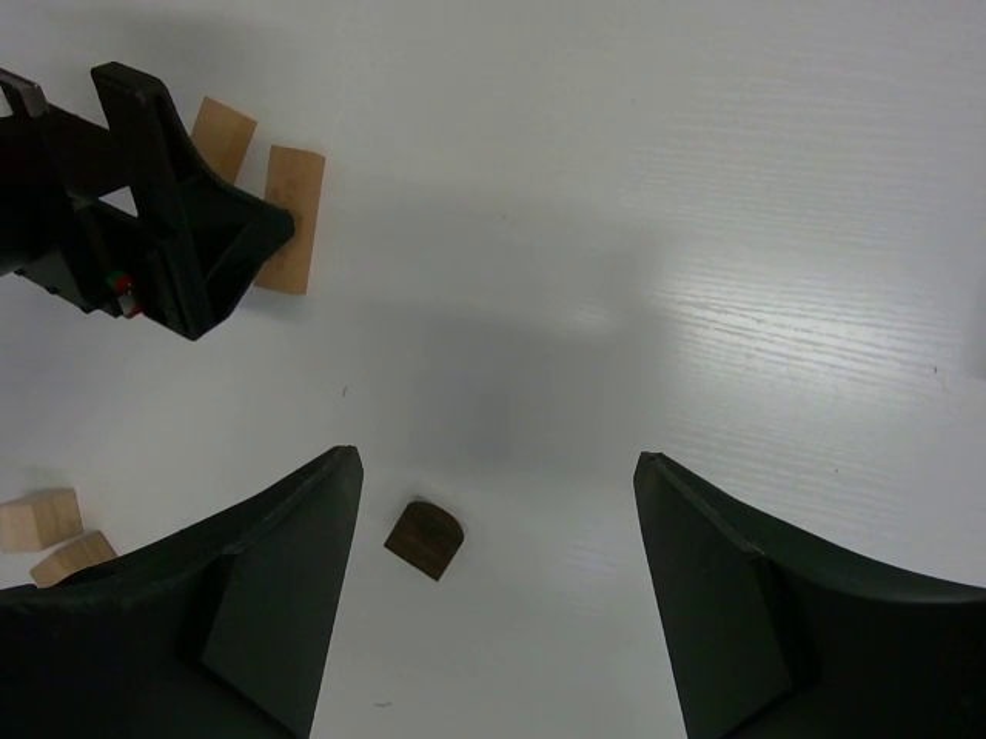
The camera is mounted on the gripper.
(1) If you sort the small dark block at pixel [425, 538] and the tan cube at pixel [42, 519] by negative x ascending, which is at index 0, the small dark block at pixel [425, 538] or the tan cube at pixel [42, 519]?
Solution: the small dark block
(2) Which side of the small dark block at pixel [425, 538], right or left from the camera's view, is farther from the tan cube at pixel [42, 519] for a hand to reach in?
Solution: right
